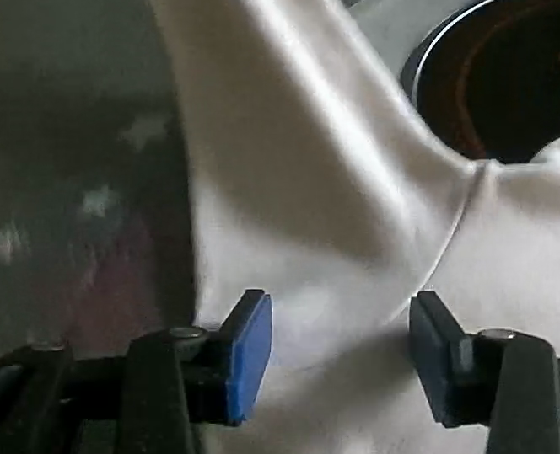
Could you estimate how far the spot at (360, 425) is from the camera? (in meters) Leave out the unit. 0.151
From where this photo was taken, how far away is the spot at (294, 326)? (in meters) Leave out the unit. 0.181
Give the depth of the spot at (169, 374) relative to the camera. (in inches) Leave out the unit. 3.5
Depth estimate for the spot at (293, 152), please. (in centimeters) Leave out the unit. 21.6
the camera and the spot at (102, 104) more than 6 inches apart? yes
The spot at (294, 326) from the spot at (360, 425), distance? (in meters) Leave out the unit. 0.040
